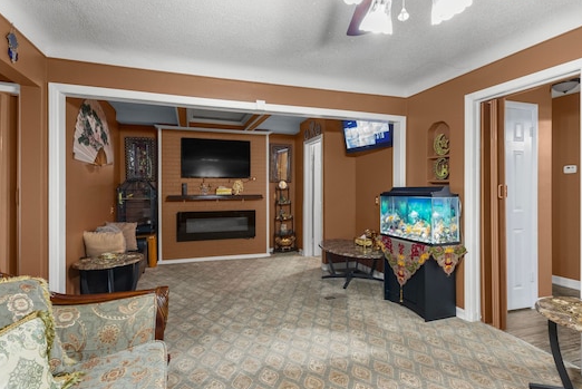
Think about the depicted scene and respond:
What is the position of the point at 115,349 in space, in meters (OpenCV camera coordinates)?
(-0.89, 0.79, 1.65)

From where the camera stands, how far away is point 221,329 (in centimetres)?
292

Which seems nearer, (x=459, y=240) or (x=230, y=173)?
(x=459, y=240)

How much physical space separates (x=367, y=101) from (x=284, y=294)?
98.6 inches

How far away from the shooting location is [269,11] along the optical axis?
2182 millimetres

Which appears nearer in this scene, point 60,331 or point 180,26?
point 60,331

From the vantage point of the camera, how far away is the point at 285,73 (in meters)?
3.34

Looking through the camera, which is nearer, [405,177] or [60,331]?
[60,331]

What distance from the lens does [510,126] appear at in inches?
135

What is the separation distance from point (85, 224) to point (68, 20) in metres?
2.22

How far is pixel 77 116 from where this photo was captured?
3348 millimetres

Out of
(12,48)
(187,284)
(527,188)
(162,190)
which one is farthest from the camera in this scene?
(162,190)

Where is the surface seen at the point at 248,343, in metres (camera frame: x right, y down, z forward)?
(-0.35, 1.23, 2.65)

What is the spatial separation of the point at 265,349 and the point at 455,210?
217 cm

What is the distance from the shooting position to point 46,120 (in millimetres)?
2662

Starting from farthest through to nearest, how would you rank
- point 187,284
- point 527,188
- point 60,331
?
point 187,284
point 527,188
point 60,331

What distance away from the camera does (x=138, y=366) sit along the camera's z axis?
4.87ft

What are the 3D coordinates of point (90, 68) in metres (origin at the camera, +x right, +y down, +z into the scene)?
(-1.78, -1.12, 2.83)

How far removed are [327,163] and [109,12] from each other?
355cm

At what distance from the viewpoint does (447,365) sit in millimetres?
2311

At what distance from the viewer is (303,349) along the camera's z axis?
8.38ft

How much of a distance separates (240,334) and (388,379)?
1283 millimetres

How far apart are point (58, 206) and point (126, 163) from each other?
11.0 feet
